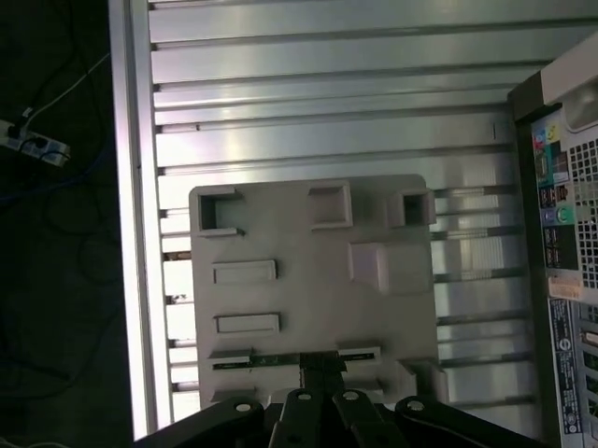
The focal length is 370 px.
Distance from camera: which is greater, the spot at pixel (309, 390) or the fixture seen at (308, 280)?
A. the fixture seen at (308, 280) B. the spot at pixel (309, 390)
A.
